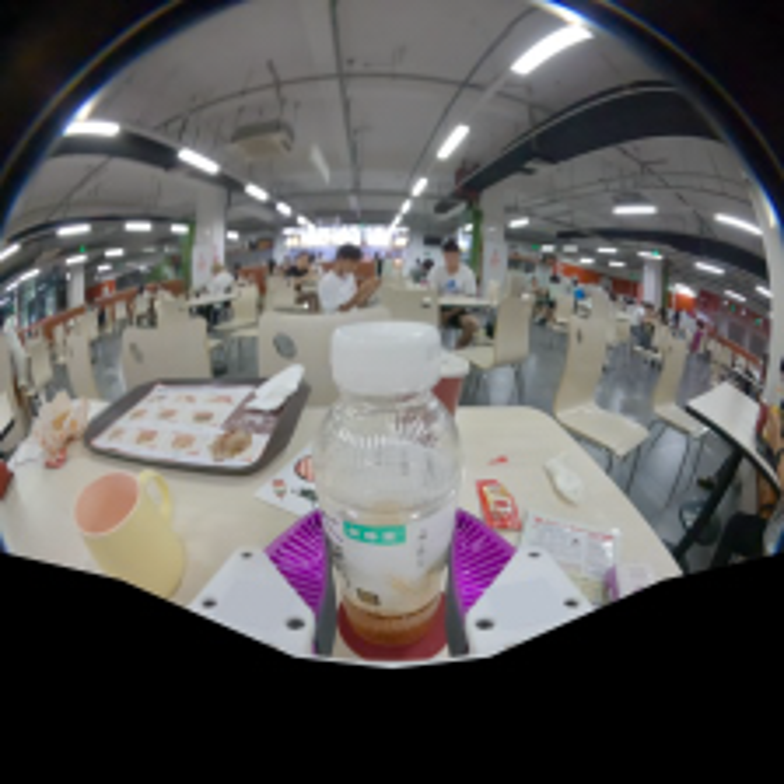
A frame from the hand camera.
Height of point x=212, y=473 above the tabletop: 0.0 cm
